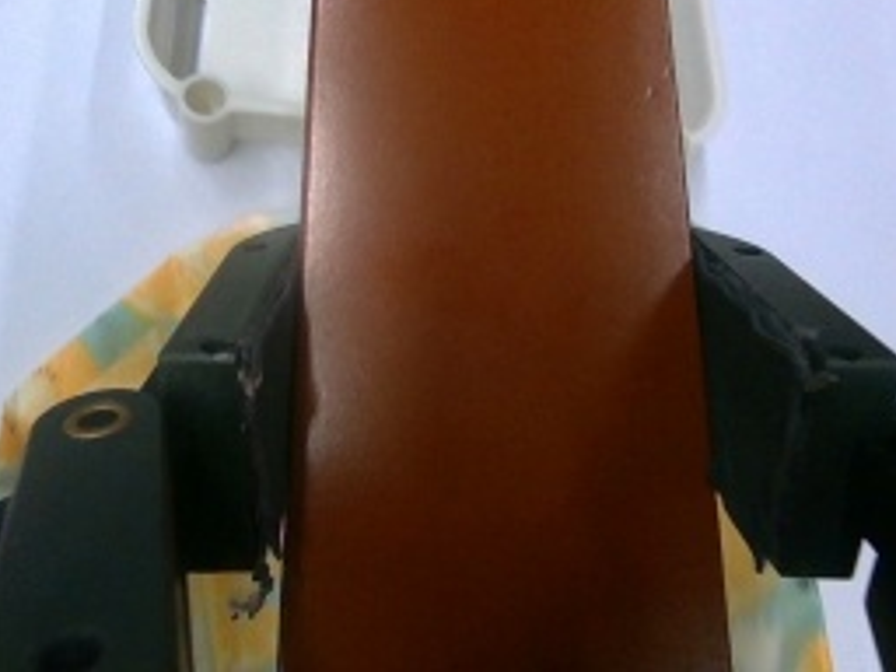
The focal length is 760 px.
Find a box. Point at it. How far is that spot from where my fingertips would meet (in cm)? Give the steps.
Where the fingertips would meet: pixel (474, 309), depth ≈ 11.2 cm
Box: pixel (488, 183), depth ≈ 9.5 cm
Ahead = object depth − fingertip depth = 9.5 − 11.2 = -1.7 cm
Right of the fingertips ≈ 0.0 cm
Down from the fingertips ≈ -1.7 cm
Distance = √(ahead² + right² + down²) = √((-1.7)² + 0.0² + (-1.7)²) = 2.4 cm
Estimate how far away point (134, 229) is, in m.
0.256
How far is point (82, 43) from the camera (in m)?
0.269
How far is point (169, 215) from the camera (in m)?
0.260
